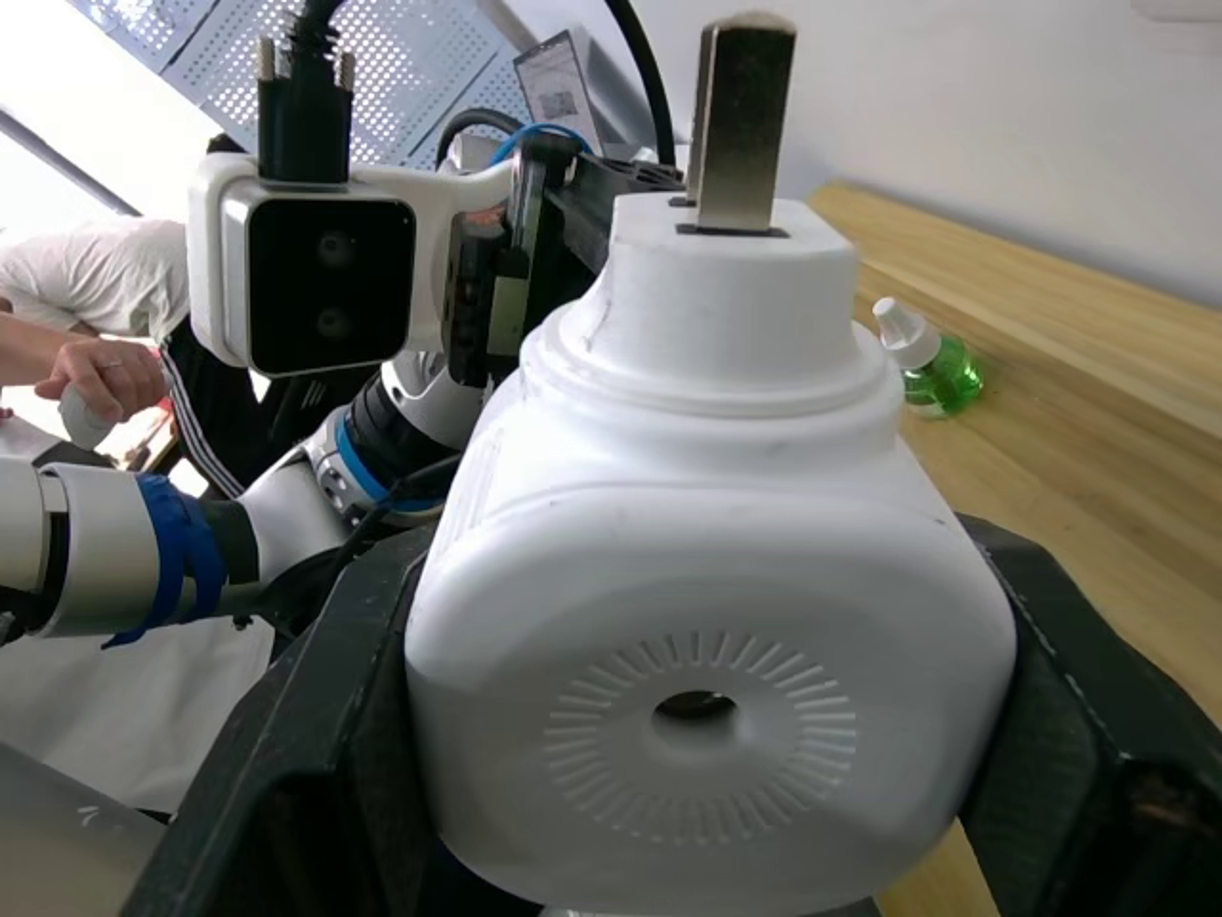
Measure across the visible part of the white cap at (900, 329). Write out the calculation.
True size ≈ 4.3 cm
Edges: (875, 304), (930, 360)
Size in pixels = sqrt((930 - 875)^2 + (360 - 304)^2) = 78 px
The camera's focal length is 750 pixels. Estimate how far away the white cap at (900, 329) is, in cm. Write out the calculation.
Depth = focal length * true size / size in pixels = 750 * 4.3 / 78 = 41.3 cm
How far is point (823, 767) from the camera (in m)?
0.074
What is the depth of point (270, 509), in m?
0.340
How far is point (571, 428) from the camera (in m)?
0.067
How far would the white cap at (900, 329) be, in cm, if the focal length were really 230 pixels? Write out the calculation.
Depth = focal length * true size / size in pixels = 230 * 4.3 / 78 = 12.7 cm
